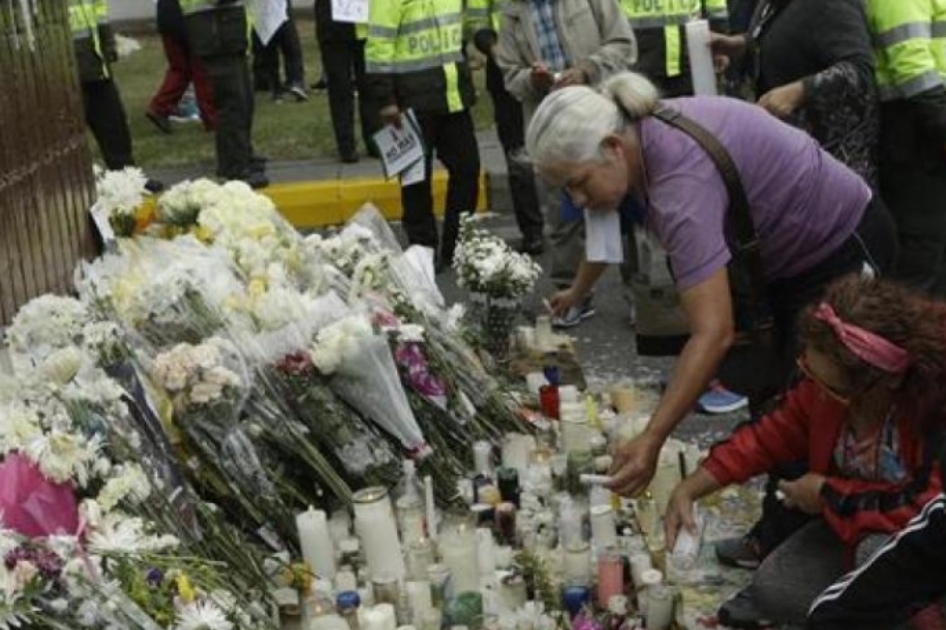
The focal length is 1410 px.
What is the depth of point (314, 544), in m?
3.625
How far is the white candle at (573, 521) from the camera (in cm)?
382.2
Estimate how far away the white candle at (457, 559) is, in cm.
361.9
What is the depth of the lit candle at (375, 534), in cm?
365.0
